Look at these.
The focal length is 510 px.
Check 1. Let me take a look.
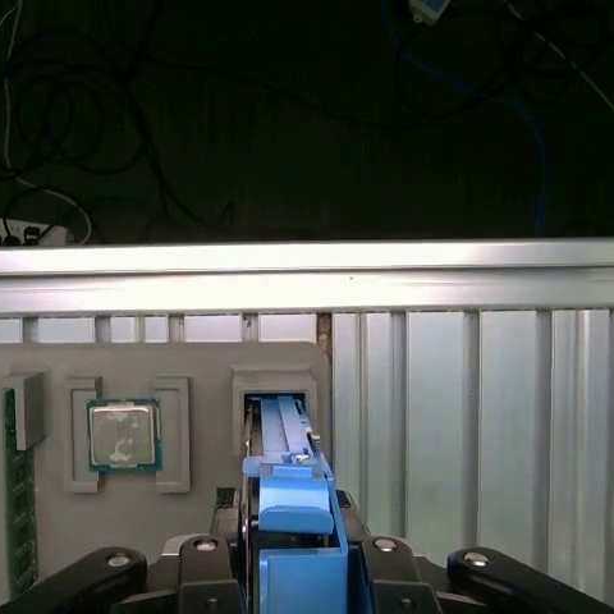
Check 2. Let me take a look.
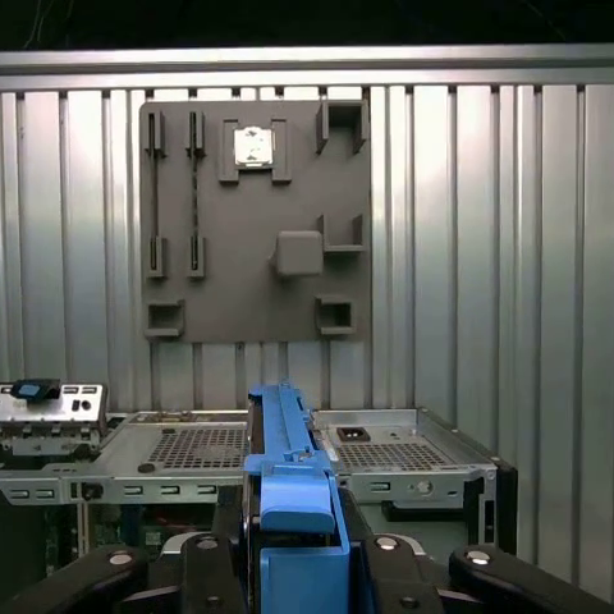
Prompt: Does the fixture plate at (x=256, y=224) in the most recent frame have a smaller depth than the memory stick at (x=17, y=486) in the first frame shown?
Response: Nope

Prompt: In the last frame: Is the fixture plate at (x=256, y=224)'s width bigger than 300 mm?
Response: Nope

